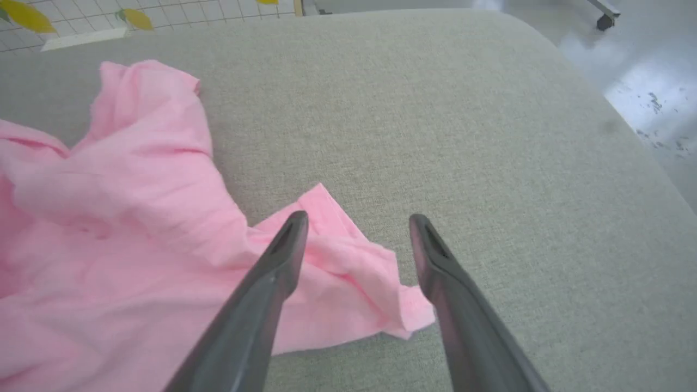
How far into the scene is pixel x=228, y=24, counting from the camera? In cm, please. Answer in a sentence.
Pixel x=228, y=24 appears at a camera distance of 31.5 cm.
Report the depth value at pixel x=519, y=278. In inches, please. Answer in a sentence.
The distance from the camera to pixel x=519, y=278 is 6.9 in.
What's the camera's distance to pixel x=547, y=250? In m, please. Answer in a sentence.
In camera coordinates, pixel x=547, y=250 has a depth of 0.186 m.
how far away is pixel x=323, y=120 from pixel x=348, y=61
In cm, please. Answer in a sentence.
Pixel x=348, y=61 and pixel x=323, y=120 are 9.0 cm apart.
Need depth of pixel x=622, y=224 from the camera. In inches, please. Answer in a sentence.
Seen from the camera, pixel x=622, y=224 lies at a depth of 7.9 in.
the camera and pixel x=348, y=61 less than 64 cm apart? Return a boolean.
true
